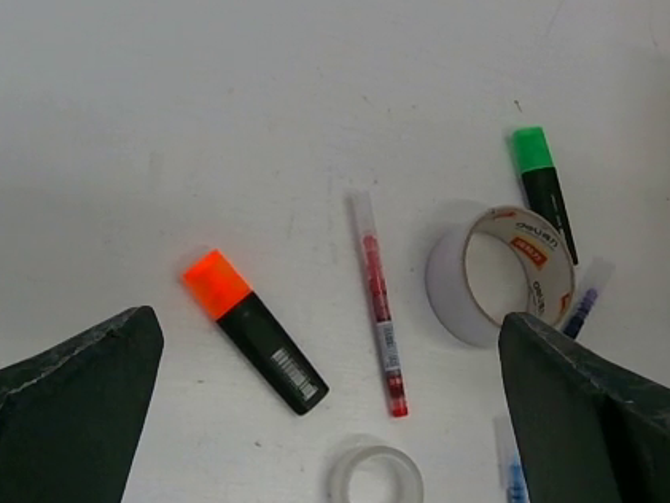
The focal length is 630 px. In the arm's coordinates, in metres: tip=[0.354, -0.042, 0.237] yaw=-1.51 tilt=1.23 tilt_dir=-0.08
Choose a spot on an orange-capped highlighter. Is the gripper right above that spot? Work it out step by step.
Orange-capped highlighter: pixel (225, 295)
Going straight down, the gripper lands at: (195, 401)
Gap right in the picture ≈ 0.009 m
Gap up in the picture ≈ 0.058 m
Picture right, in the arm's axes = (cos(yaw), sin(yaw)) = (cos(-1.51), sin(-1.51)) = (0.061, -0.998)
Picture up, in the arm's axes = (-sin(yaw), cos(yaw)) = (0.998, 0.061)
Move = gap right · picture right + gap up · picture up = 0.009 · (0.061, -0.998) + 0.058 · (0.998, 0.061) = (0.058, -0.005) m
Goal = tip + move = (0.354, -0.042) + (0.058, -0.005) = (0.412, -0.047) m
Distance to move = √(0.058² + (-0.005)²) = 0.058 m
Lined up (within 0.02 m)? 0.058 ≥ 0.02, so no
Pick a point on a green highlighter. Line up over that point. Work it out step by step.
Green highlighter: pixel (540, 180)
Going straight down, the gripper lands at: (195, 401)
Gap right in the picture ≈ 0.224 m
Gap up in the picture ≈ 0.162 m
Picture right, in the arm's axes = (cos(yaw), sin(yaw)) = (cos(-1.51), sin(-1.51)) = (0.061, -0.998)
Picture up, in the arm's axes = (-sin(yaw), cos(yaw)) = (0.998, 0.061)
Move = gap right · picture right + gap up · picture up = 0.224 · (0.061, -0.998) + 0.162 · (0.998, 0.061) = (0.175, -0.214) m
Goal = tip + move = (0.354, -0.042) + (0.175, -0.214) = (0.529, -0.256) m
Distance to move = √(0.175² + (-0.214)²) = 0.276 m
Lined up already (within 0.02 m)? 0.276 ≥ 0.02, so no
